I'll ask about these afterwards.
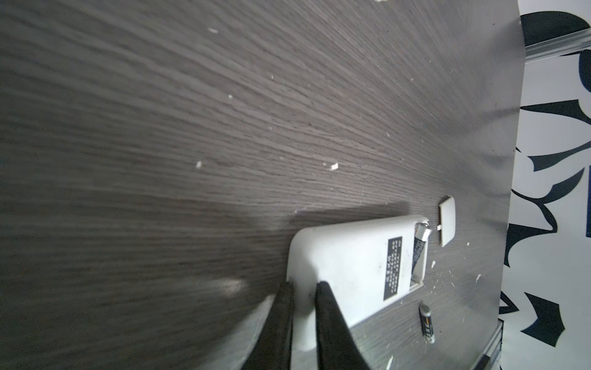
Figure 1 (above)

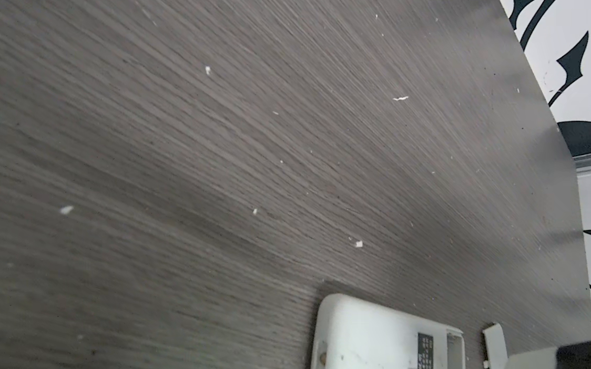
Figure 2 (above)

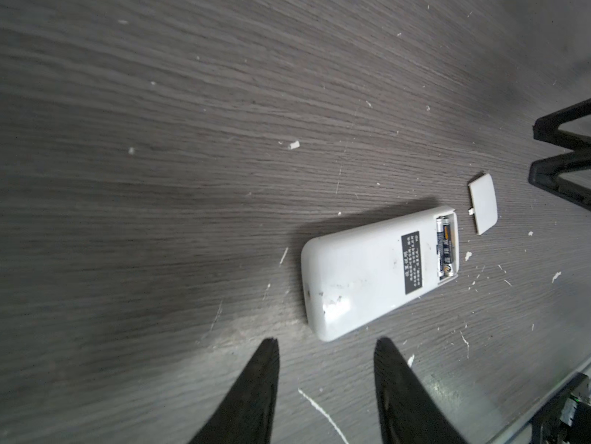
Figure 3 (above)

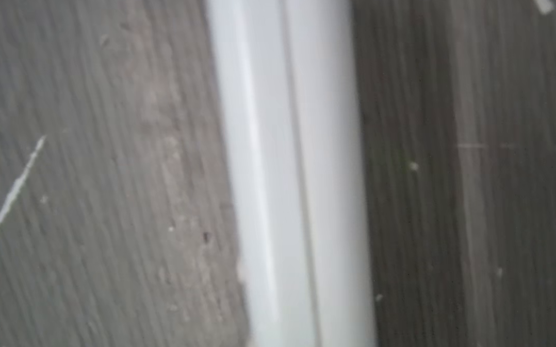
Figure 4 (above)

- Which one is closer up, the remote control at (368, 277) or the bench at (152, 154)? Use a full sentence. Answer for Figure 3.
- The remote control at (368, 277) and the bench at (152, 154) differ in depth, and the closer of them is the bench.
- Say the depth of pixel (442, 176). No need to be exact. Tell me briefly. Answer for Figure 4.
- In camera coordinates, pixel (442, 176) has a depth of 9 cm.
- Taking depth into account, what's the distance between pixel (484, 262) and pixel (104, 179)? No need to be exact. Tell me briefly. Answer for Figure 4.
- Between pixel (484, 262) and pixel (104, 179), the distance is 11 cm.
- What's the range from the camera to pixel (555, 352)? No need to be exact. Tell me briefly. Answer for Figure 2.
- The depth of pixel (555, 352) is 14 cm.
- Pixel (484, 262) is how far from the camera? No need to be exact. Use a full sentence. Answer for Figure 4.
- From where the picture was taken, pixel (484, 262) is about 9 cm away.
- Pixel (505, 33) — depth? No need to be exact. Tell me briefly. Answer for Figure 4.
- The photo places pixel (505, 33) at a depth of 8 cm.
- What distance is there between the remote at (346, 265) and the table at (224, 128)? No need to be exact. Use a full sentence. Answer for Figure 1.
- distance from the remote at (346, 265) to the table at (224, 128) is roughly 9 cm
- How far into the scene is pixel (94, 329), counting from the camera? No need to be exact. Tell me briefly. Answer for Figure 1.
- Pixel (94, 329) sits 6 cm from the camera.
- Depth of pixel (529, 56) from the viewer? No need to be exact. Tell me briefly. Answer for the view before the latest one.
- Pixel (529, 56) is at a depth of 25 cm.
